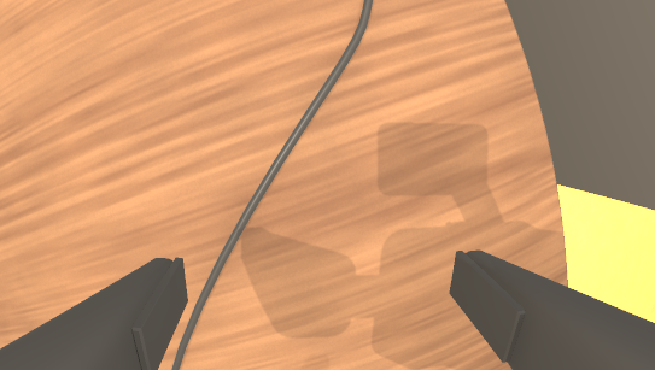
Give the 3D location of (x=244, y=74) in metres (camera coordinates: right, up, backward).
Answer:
(-0.031, 0.042, -0.137)

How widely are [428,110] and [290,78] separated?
0.057 metres

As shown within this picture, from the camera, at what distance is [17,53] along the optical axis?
0.405 ft

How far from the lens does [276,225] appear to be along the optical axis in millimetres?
148

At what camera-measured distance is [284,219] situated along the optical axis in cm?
14.7

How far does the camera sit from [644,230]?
1178 mm

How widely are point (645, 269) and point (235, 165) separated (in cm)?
183.3

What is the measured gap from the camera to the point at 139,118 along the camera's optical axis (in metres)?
0.135

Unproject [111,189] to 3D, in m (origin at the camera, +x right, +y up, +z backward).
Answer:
(-0.089, -0.003, -0.139)

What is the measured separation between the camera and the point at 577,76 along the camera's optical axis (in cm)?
51.0

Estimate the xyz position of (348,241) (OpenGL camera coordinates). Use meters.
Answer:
(0.008, -0.023, -0.151)

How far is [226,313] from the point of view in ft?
0.499

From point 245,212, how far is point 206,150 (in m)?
0.029

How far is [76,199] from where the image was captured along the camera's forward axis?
13.8 centimetres

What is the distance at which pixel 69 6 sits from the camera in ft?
0.405
